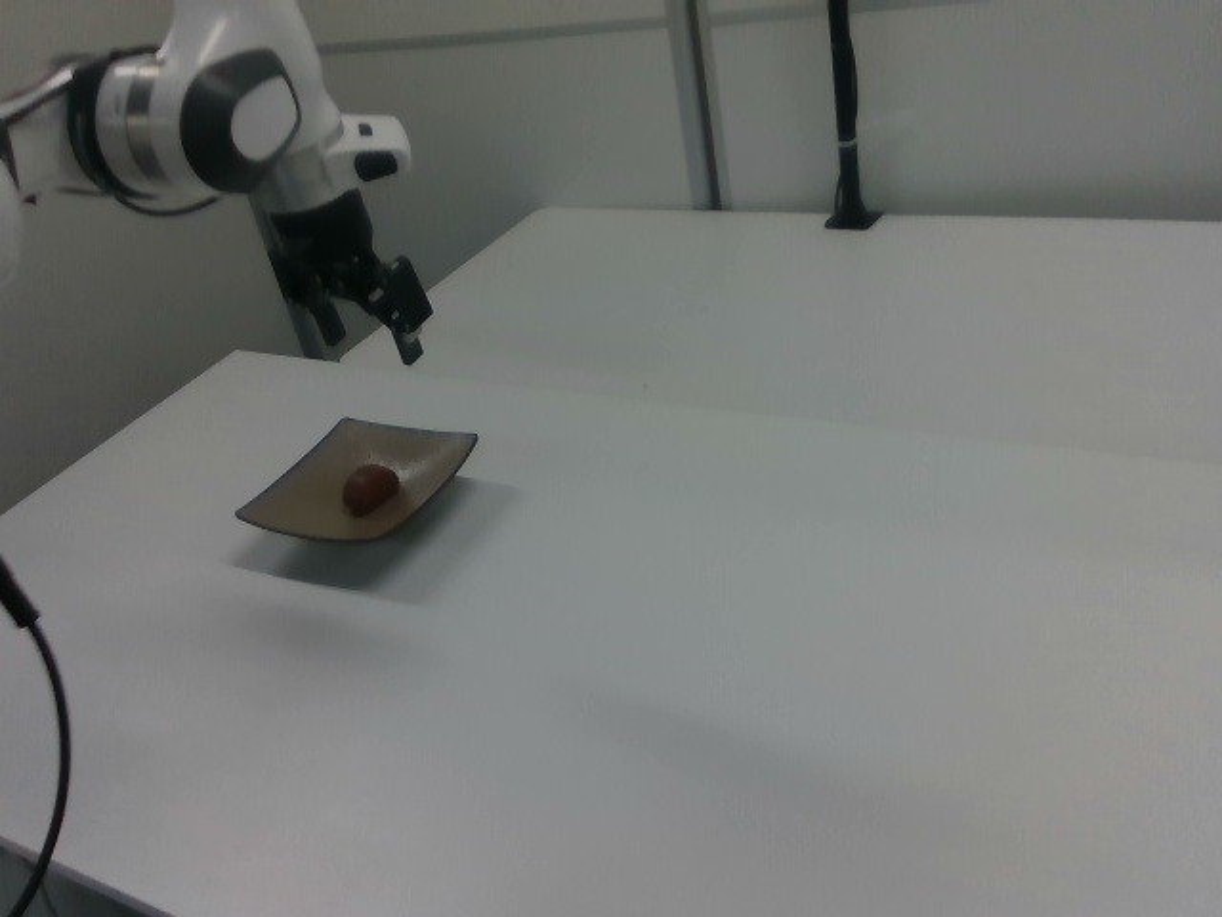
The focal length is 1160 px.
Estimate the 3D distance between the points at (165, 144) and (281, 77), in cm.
9.7
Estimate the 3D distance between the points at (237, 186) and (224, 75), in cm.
7.3
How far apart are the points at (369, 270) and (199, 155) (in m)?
0.208
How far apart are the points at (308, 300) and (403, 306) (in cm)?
11.8
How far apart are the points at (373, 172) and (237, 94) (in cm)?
15.1
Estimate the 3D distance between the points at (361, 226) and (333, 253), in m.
0.033
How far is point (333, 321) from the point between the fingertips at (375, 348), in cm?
4.8
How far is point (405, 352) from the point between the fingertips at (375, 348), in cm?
5.2
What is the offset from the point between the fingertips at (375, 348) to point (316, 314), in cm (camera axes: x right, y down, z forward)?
-5.2, -3.0, -0.6
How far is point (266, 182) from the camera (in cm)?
88.7
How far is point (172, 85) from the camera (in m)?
0.760
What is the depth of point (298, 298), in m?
1.039
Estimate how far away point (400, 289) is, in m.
0.953
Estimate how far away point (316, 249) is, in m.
0.932
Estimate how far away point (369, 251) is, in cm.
95.9
